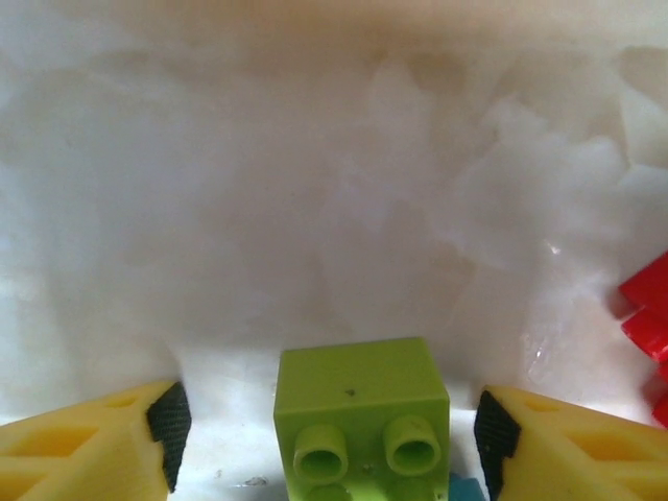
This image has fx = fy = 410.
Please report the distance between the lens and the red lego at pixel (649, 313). 8.0 centimetres
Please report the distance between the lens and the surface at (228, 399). 9.4 centimetres
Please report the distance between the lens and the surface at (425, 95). 7.1 centimetres
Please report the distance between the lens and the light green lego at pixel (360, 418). 7.2 centimetres
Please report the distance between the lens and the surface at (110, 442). 6.5 centimetres
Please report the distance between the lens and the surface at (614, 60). 7.0 centimetres
